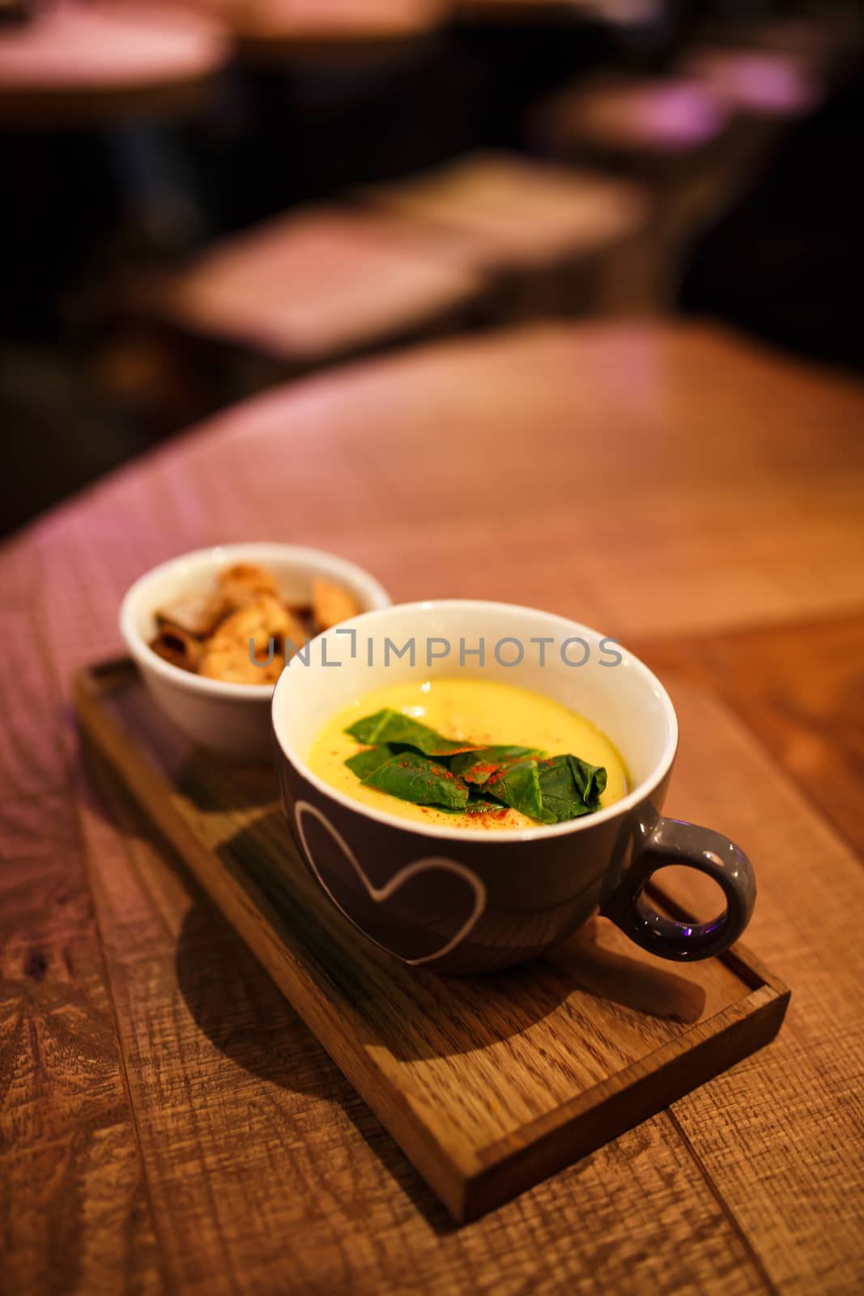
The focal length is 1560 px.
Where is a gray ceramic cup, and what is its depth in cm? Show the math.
Position in the image: (482, 865)
Edges: (276, 690), (746, 919)
Apparent span = √((746 - 276)² + (919 - 690)²) = 523 px
Real span ≈ 14.3 cm
Distance = focal length × real span / apparent span = 1560 × 14.3 / 523 = 42.7 cm
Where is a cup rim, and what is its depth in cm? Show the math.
Position in the image: (485, 833)
Edges: (271, 716), (671, 758)
Apparent span = √((671 - 271)² + (758 - 716)²) = 402 px
Real span ≈ 10.5 cm
Distance = focal length × real span / apparent span = 1560 × 10.5 / 402 = 40.7 cm
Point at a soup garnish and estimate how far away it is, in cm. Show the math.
Position in the image: (472, 773)
Edges: (345, 731), (598, 799)
Apparent span = √((598 - 345)² + (799 - 731)²) = 262 px
Real span ≈ 7.5 cm
Distance = focal length × real span / apparent span = 1560 × 7.5 / 262 = 44.7 cm
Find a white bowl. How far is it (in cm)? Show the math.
Position in the image: (211, 697)
Edges: (164, 712), (304, 548)
Apparent span = √((304 - 164)² + (712 - 548)²) = 216 px
Real span ≈ 7.3 cm
Distance = focal length × real span / apparent span = 1560 × 7.3 / 216 = 52.7 cm
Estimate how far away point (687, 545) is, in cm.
71.7
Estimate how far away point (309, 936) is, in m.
0.462
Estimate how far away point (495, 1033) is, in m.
0.432
